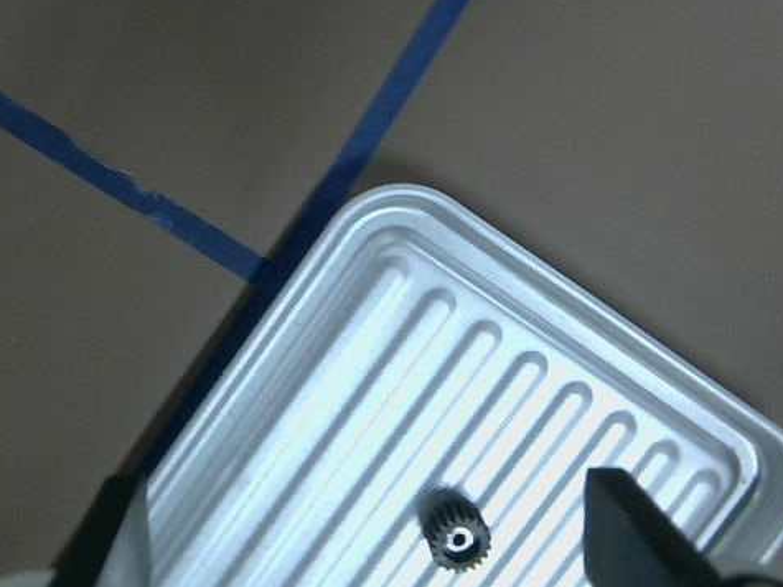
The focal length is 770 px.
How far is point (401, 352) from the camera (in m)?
0.261
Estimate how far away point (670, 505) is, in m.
0.273
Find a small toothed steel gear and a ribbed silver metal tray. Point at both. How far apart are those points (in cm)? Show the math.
Small toothed steel gear: pixel (457, 535), depth ≈ 26.2 cm
Ribbed silver metal tray: pixel (424, 356), depth ≈ 26.2 cm
Difference across the image ≈ 6.2 cm
Depth difference = 26.2 - 26.2 = 0.0 cm
Distance = √(difference across the image² + depth difference²) = √(6.2² + 0.0²) = 6.2 cm
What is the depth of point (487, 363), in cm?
26.3
